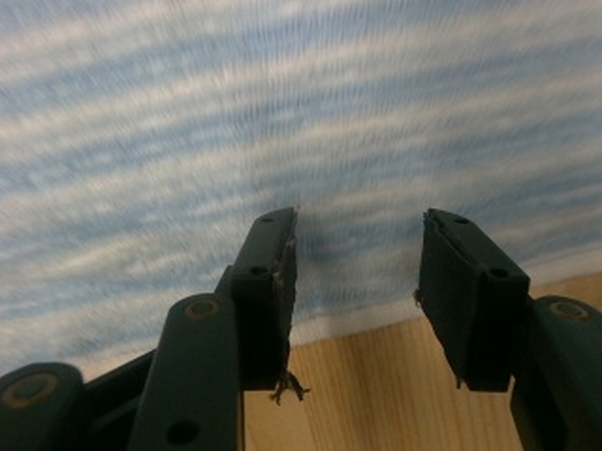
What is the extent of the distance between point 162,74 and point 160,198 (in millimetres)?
33

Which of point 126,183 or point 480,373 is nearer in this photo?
point 480,373

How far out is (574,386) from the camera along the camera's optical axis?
5.3 cm

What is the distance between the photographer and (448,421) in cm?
13.3

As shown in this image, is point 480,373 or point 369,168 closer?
point 480,373

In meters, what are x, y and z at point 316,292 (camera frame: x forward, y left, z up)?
(0.122, -0.005, -0.020)

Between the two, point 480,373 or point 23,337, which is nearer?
point 480,373

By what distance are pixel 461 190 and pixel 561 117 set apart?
34 mm

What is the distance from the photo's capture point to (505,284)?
2.72 inches

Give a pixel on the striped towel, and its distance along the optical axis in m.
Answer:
(298, 104), 0.110 m

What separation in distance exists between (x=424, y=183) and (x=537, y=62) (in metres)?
0.04

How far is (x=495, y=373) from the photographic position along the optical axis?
0.07m

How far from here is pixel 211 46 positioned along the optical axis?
10.6cm

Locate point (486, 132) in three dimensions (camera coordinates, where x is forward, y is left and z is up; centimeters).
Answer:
(11.1, -5.2, 2.6)

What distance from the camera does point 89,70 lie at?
0.11m

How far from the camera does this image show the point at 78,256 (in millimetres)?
120

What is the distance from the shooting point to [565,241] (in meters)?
0.12

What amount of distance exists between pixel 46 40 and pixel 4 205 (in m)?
0.05
